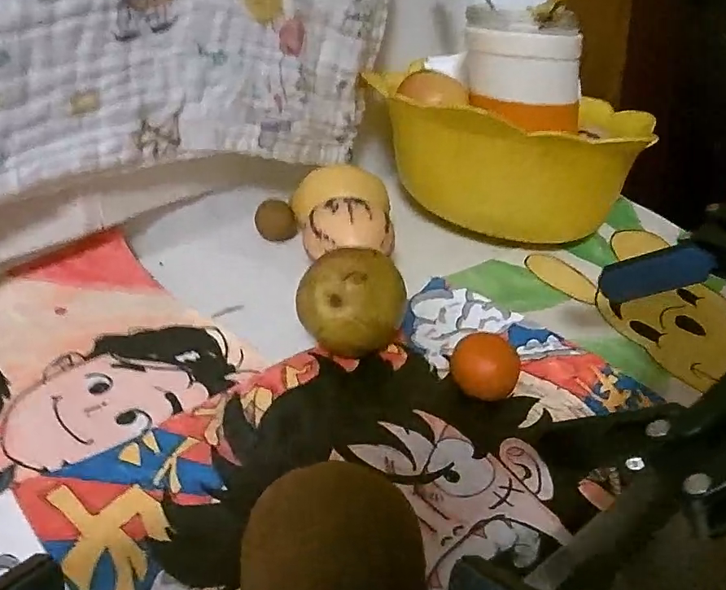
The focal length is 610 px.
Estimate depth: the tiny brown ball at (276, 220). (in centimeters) Somewhere near 39.8 centimeters.
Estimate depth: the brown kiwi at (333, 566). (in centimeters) Somewhere near 14.9 centimeters.
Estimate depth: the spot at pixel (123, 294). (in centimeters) Somewhere near 33.3 centimeters.
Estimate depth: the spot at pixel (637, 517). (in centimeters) Somewhere near 20.2 centimeters.
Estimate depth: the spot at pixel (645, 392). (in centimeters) Somewhere near 28.2 centimeters.
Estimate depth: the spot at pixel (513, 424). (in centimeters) Somewhere near 26.8 centimeters.
